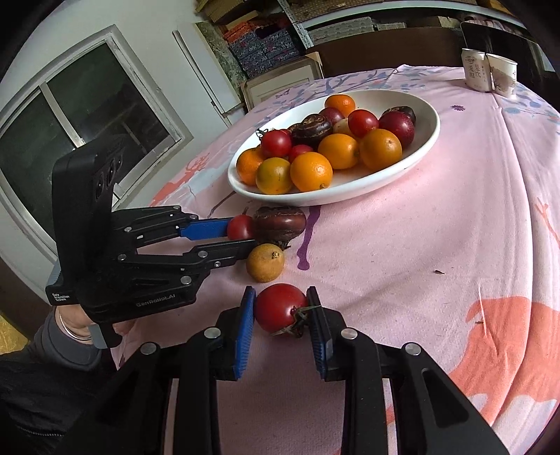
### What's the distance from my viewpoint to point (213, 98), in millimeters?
I'd say 1259 millimeters.

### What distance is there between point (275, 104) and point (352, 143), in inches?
Roughly 20.0 inches in a straight line.

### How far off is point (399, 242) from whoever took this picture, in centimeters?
13.2 centimeters.

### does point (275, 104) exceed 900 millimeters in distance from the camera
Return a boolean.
false

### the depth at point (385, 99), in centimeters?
Its depth is about 23.3 centimeters.

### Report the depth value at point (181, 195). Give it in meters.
0.368 meters, roughly.

